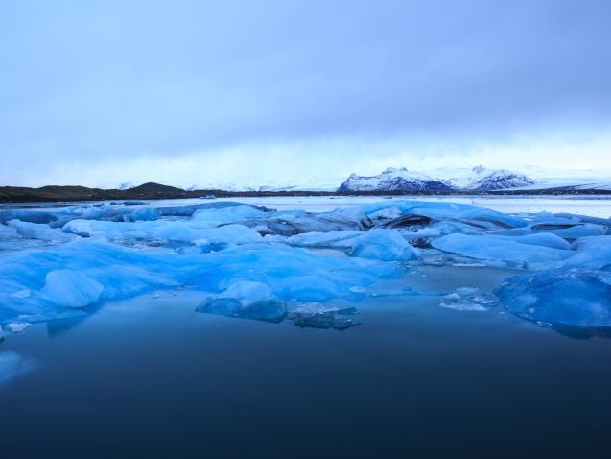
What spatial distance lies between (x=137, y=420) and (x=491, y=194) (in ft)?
233

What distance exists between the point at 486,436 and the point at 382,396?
592 millimetres

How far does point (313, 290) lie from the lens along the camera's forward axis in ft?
16.4

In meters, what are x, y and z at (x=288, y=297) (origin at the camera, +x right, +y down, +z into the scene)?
(-0.21, 0.80, 4.91)

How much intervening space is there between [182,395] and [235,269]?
351 centimetres

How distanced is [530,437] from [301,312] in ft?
8.07

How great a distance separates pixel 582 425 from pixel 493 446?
563 mm

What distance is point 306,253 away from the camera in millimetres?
6790

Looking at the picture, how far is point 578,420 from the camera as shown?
7.45 ft

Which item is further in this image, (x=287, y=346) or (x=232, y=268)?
(x=232, y=268)

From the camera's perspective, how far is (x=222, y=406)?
7.76 feet

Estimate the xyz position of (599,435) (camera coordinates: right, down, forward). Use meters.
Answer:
(1.44, 1.01, 2.13)

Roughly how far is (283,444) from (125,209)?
21116mm

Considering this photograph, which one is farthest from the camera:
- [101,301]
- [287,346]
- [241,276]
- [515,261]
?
[515,261]

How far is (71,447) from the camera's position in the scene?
6.53 feet

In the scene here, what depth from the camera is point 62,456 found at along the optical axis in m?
1.92

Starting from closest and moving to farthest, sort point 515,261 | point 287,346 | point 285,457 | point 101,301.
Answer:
point 285,457 < point 287,346 < point 101,301 < point 515,261

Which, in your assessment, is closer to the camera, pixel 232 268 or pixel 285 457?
pixel 285 457

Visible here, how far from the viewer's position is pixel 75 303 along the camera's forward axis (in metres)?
4.47

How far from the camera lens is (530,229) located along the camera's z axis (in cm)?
1066

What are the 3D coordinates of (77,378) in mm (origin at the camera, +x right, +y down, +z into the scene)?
(-1537, 1004, 2734)

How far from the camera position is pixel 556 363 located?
9.87 feet

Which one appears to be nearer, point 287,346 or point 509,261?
point 287,346
